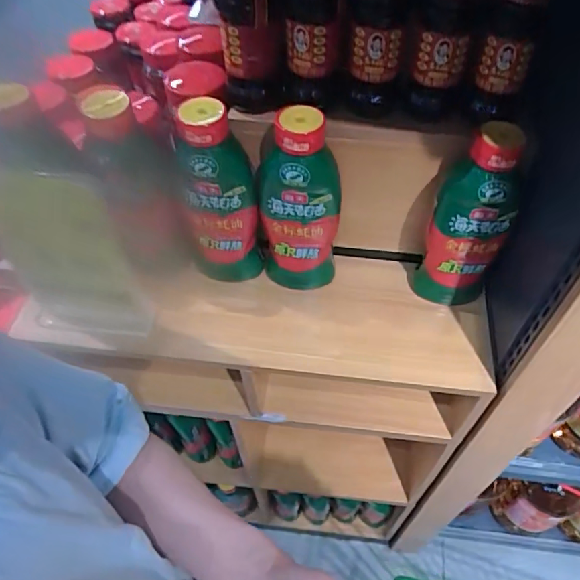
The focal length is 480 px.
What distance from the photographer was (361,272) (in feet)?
2.243

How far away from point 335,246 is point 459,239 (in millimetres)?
193

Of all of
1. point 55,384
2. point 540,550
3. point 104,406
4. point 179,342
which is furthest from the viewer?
point 540,550

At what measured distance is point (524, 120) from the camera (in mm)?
498

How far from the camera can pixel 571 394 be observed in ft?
1.721

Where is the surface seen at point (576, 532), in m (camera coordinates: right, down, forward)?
(0.762, 0.645, 1.180)

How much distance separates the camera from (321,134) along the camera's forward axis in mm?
490

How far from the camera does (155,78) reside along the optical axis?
29.01 inches

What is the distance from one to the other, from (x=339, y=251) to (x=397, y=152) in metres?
0.183

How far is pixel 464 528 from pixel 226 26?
1.277 meters

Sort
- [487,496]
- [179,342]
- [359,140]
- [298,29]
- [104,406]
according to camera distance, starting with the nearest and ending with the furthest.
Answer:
1. [104,406]
2. [298,29]
3. [359,140]
4. [179,342]
5. [487,496]

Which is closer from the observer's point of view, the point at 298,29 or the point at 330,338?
the point at 298,29

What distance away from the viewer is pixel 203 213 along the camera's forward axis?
0.587 m

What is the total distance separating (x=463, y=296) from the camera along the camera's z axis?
63.4 cm

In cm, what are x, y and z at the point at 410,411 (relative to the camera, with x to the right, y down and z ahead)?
(18.5, 18.5, 70.4)

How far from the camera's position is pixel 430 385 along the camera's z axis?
56.2 centimetres

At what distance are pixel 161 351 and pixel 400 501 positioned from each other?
2.164 ft

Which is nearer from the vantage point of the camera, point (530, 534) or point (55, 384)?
point (55, 384)

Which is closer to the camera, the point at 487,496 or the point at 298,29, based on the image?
the point at 298,29

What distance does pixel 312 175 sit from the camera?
0.510 m

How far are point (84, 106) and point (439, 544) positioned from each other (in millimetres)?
1366

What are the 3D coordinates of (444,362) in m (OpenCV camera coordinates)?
(0.194, 0.091, 0.580)

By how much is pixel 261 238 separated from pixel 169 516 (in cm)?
40.0
